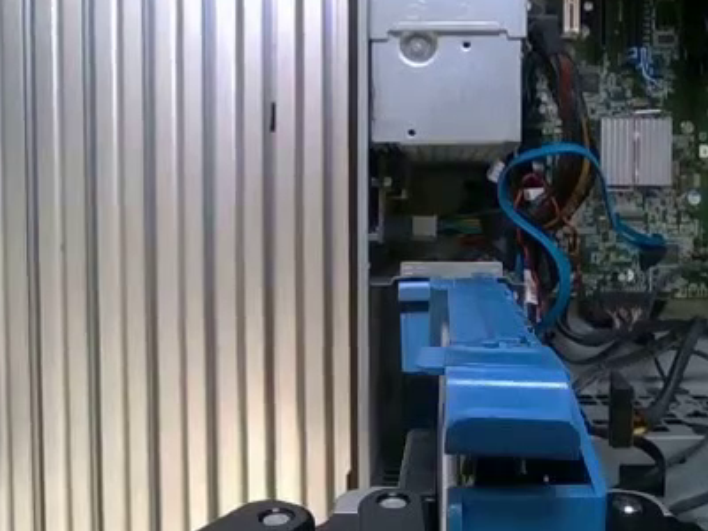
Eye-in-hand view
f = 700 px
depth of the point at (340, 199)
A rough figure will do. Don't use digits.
forty-six centimetres
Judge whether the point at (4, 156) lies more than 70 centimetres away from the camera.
no
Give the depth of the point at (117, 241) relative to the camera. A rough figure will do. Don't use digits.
forty-eight centimetres
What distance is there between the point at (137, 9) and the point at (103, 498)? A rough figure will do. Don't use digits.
thirty-two centimetres
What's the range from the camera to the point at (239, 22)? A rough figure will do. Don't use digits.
forty-six centimetres
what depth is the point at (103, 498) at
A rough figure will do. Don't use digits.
forty-nine centimetres
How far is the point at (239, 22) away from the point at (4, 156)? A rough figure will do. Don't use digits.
eighteen centimetres
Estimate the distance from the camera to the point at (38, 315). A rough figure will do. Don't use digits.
forty-nine centimetres
